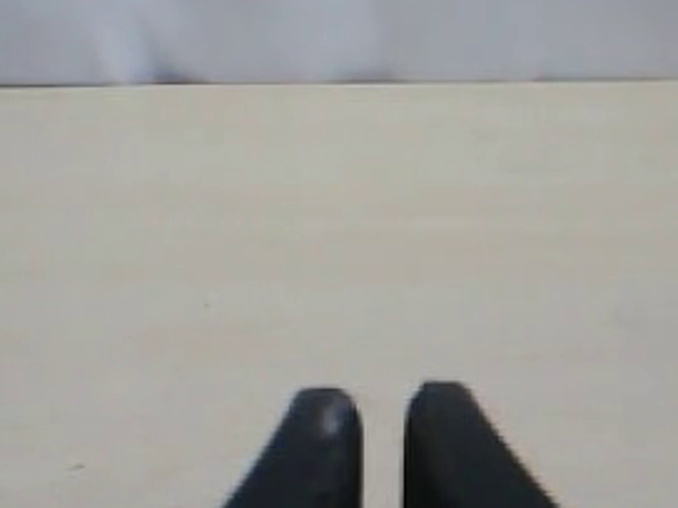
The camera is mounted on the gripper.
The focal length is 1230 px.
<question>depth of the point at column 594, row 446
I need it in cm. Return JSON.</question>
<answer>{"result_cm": 43.4}</answer>
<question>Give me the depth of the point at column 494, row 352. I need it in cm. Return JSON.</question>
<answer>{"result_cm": 48.3}</answer>
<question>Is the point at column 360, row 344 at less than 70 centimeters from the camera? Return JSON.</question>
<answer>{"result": true}</answer>
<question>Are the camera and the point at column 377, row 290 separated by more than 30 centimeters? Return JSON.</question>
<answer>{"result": true}</answer>
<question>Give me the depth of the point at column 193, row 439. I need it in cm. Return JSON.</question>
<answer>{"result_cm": 43.8}</answer>
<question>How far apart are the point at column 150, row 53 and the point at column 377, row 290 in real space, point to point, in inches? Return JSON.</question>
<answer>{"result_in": 10.0}</answer>
